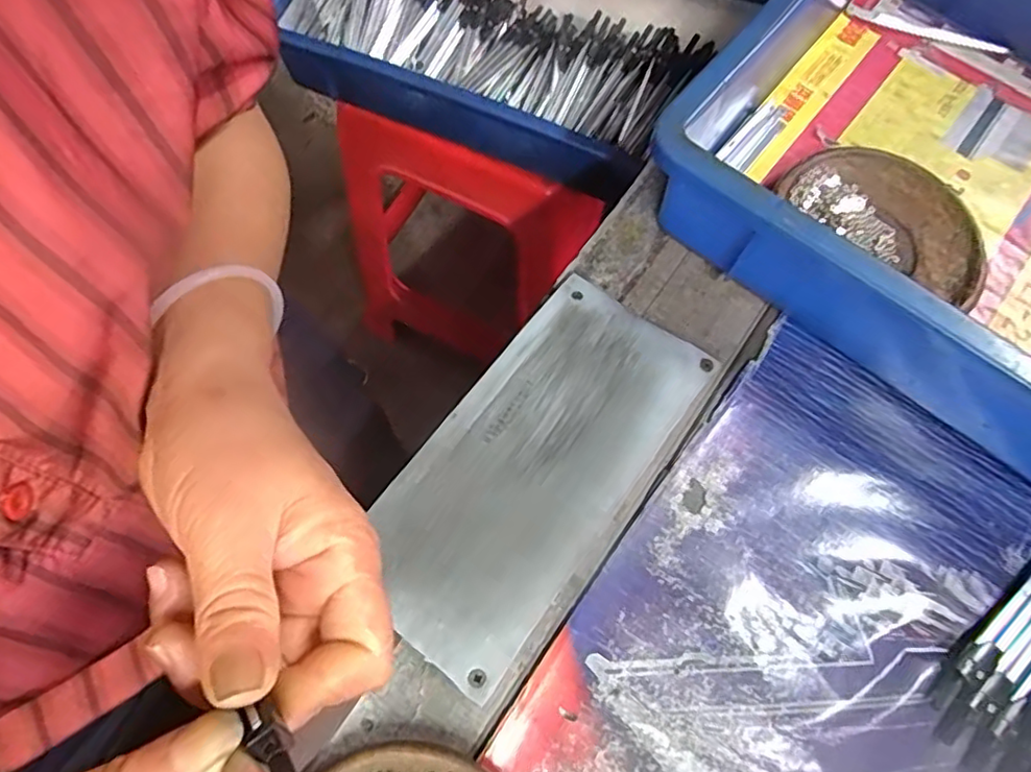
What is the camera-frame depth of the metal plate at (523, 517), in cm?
31.5
